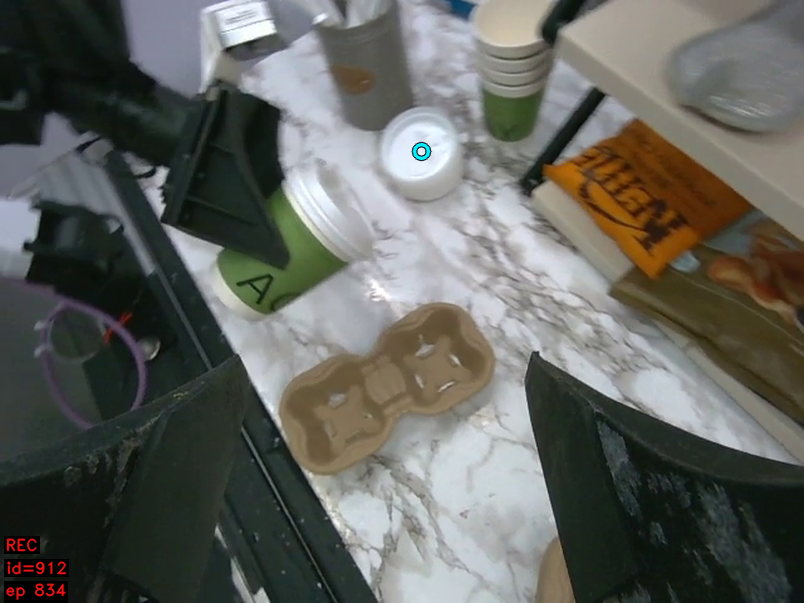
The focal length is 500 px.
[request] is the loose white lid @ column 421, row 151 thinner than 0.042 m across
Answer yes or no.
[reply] no
